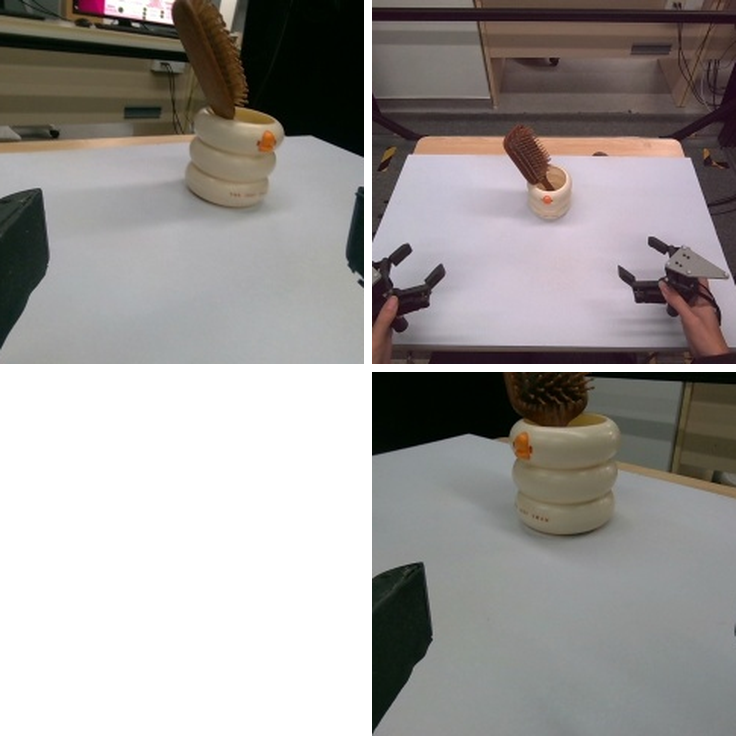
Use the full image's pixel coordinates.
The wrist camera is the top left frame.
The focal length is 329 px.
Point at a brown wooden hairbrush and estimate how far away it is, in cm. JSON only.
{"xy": [211, 53], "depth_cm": 30.6}
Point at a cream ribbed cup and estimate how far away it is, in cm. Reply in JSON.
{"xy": [231, 161], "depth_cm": 35.1}
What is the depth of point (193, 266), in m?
0.28
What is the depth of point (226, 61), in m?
0.32
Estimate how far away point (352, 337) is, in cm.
22.7
